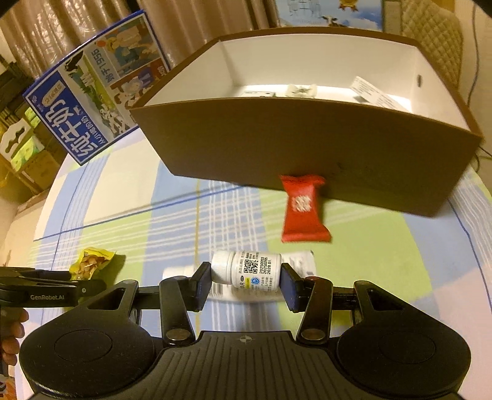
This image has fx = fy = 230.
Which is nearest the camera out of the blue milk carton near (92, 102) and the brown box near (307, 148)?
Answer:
brown box
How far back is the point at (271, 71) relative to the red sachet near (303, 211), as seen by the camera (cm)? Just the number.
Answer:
15
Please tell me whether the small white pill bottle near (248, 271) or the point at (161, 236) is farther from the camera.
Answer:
point at (161, 236)
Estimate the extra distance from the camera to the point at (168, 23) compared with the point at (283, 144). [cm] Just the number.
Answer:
79
